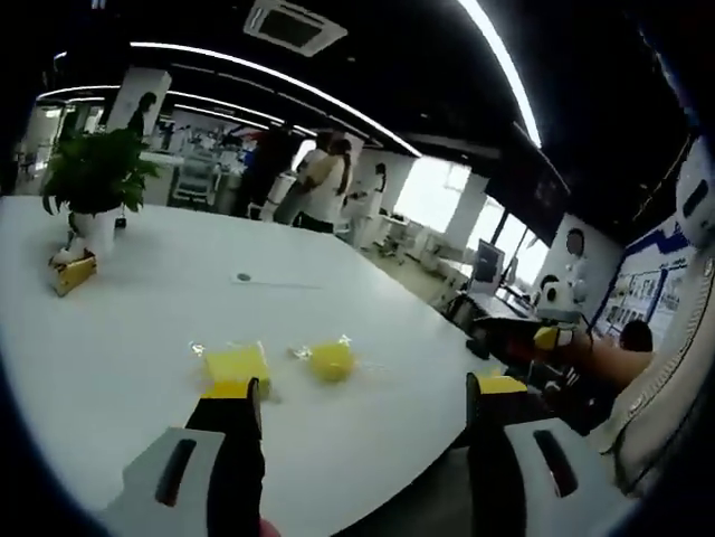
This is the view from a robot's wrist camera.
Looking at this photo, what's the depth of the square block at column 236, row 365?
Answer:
291 millimetres.
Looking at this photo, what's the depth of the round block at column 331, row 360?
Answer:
401 millimetres.
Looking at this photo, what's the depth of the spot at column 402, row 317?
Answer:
775 millimetres.
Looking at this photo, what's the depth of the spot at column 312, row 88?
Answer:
3263 millimetres.
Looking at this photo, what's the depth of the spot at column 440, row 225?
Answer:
5313 millimetres.
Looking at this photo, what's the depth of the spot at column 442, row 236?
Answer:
5230 millimetres.
